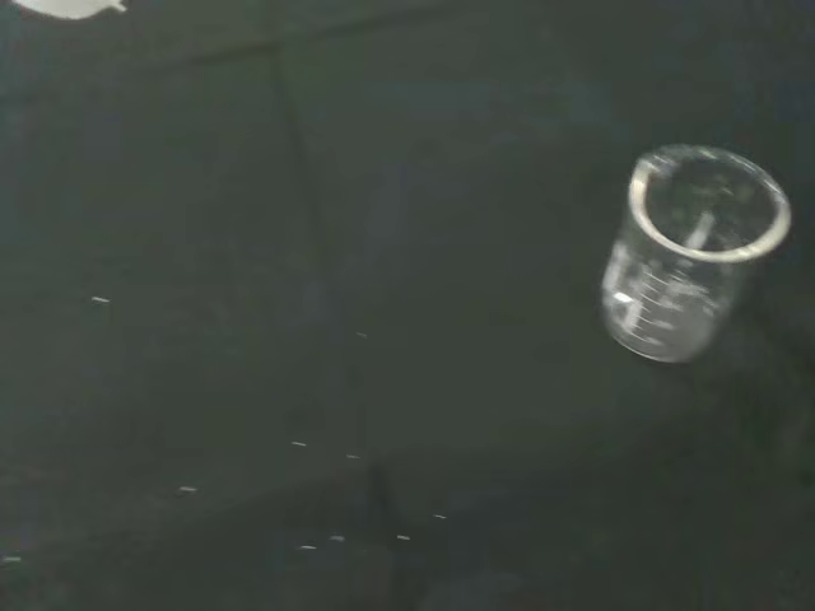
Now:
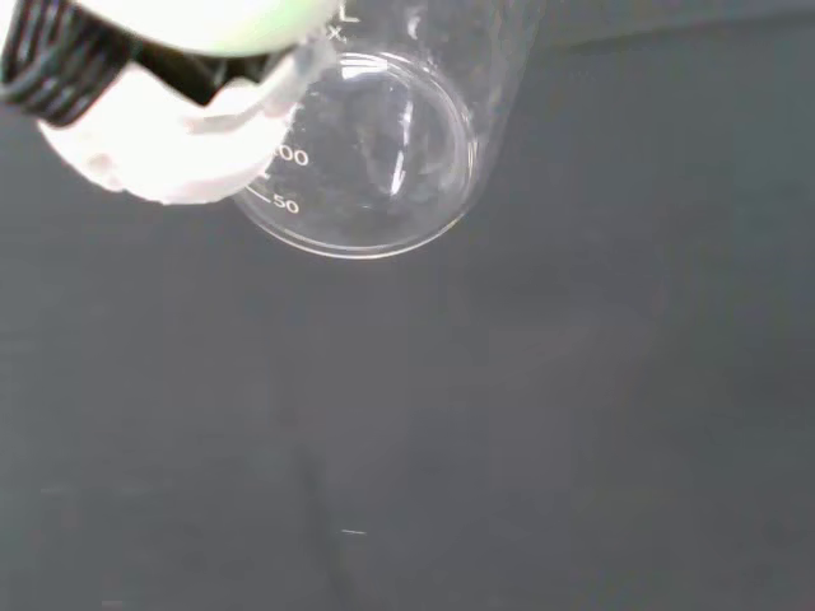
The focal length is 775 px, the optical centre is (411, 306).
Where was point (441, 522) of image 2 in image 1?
[428, 330]
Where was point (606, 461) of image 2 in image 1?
[540, 290]
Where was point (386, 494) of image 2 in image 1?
[392, 314]
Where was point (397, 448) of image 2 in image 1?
[400, 286]
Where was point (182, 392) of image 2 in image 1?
[255, 254]
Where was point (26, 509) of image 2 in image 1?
[163, 327]
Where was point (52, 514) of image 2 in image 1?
[180, 330]
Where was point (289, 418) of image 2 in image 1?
[327, 268]
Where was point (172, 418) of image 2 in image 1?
[250, 270]
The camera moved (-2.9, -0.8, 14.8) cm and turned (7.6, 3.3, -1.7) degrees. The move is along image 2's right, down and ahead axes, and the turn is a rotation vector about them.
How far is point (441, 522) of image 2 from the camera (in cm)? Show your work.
Match in image 1: (428, 330)
Lens distortion: small
With the camera's turn undone = (428, 330) rotated by (-7.6, -3.3, 1.7) degrees = (381, 434)
Parallax in y = 434 - 522 = -88 px
Pixels from centre = 434 - 306 = 128 px
Depth = (focal length * move down - pixels from centre * move ahead) / parallax = (775 * (-0.8) - 128 * 14.8) / (-88) = (-620 - 1894.4) / (-88) = -2514.4 / (-88) = 28.6 cm
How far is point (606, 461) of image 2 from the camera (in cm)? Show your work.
Match in image 1: (540, 290)
Lens distortion: small
With the camera's turn undone = (540, 290) rotated by (-7.6, -3.3, 1.7) degrees = (494, 396)
Parallax in x = 494 - 606 = -112 px
Pixels from centre = 494 - 411 = 83 px
Depth = (focal length * move right - pixels from centre * move ahead) / parallax = (775 * (-2.9) - 83 * 14.8) / (-112) = (-2247.5 - 1228.4) / (-112) = -3475.9 / (-112) = 31.0 cm
